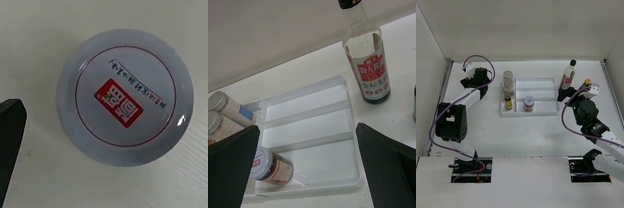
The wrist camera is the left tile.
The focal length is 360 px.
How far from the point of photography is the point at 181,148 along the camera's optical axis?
251mm

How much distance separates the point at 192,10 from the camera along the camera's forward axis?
257 mm

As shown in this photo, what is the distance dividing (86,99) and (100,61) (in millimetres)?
18

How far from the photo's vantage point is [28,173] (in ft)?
0.82

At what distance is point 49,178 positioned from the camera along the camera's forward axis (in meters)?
0.25

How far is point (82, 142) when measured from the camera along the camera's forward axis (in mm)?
159

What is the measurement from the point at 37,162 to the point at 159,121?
0.12m

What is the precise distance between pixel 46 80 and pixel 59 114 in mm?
99

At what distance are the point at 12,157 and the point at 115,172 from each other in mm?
118

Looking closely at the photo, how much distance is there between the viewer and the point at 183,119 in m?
0.16

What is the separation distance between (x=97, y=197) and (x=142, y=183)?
32mm

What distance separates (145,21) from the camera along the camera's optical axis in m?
0.26

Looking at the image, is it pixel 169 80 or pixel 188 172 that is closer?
pixel 169 80

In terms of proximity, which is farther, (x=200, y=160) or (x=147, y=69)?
(x=200, y=160)

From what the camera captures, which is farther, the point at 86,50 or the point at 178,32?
the point at 178,32

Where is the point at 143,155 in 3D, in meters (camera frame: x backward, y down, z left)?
(-0.158, 0.022, -0.018)

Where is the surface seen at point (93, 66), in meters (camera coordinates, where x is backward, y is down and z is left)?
(-0.159, -0.017, 0.004)

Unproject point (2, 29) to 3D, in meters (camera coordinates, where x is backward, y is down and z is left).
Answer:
(-0.256, -0.053, 0.071)

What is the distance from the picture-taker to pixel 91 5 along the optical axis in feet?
0.84

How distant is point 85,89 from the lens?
159mm

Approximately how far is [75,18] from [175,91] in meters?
0.12
